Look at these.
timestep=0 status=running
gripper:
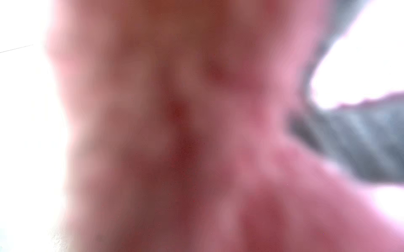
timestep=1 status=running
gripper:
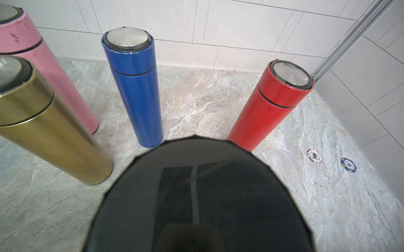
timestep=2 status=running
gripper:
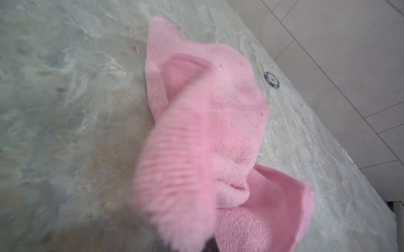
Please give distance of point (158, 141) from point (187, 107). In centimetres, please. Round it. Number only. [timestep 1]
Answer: 14
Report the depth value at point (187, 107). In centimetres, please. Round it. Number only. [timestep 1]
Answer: 43
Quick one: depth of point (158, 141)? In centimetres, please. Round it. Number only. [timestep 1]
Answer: 34
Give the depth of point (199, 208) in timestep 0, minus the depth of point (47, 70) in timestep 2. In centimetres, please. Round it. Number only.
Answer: -3
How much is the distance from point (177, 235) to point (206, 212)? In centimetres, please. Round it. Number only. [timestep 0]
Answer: 2
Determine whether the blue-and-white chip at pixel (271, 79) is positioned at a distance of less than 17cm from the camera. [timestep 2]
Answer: No.
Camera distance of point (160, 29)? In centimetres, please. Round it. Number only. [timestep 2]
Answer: 19
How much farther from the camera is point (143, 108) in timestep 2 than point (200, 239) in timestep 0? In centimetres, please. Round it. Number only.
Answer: 6
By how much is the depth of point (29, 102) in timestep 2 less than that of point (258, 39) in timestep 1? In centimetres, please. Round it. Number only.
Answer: 40
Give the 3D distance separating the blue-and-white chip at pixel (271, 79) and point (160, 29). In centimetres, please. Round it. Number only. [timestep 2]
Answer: 23
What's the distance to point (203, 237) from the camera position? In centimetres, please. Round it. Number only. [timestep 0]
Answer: 7
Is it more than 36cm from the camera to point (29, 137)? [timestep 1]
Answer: No.
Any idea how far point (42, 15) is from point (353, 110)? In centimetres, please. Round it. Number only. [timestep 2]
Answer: 52
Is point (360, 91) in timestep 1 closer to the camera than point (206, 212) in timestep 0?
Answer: No.
